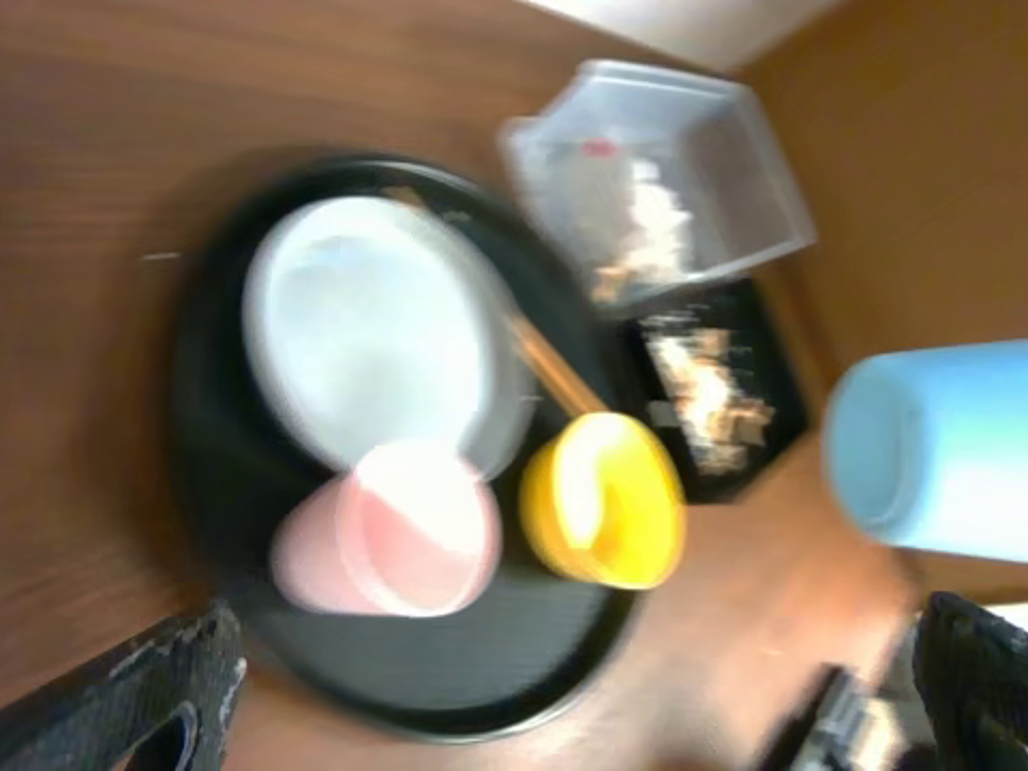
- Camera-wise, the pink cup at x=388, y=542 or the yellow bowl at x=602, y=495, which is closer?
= pink cup
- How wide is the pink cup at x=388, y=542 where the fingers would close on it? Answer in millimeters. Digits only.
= 70
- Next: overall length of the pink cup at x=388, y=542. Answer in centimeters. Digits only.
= 9.8
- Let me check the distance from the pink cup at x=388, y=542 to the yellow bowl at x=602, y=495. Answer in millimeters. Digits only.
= 222
